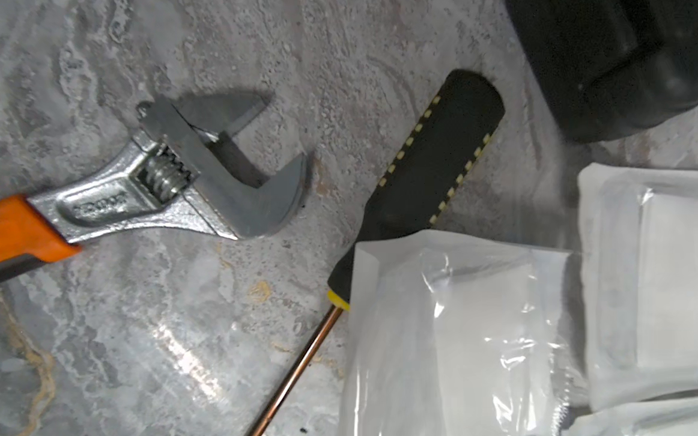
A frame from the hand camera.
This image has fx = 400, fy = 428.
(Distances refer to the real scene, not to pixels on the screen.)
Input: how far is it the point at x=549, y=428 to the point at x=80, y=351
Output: 191 mm.
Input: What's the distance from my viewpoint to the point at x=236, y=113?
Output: 167 mm.
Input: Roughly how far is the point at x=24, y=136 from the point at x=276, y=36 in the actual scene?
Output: 97 mm.
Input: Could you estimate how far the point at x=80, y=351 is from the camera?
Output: 163 mm.
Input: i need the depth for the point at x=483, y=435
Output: 163 mm.
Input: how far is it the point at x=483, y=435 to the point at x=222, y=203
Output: 140 mm.
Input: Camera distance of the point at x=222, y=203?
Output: 161 mm.
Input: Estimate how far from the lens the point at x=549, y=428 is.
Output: 163 mm.
